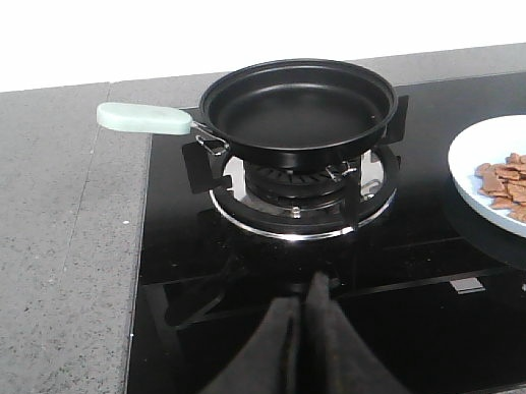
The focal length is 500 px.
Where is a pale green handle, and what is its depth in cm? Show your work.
Position in the image: (144, 118)
Edge pixels: (97, 115), (192, 122)
Size in the image = √((192 − 97)² + (122 − 115)²) = 95 px
Actual size ≈ 6.3 cm
Depth = focal length × actual size ÷ size in the image = 500 × 6.3 ÷ 95 = 33.2 cm
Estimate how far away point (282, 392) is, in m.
0.078
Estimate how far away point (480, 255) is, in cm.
39.5
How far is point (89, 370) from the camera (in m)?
0.330
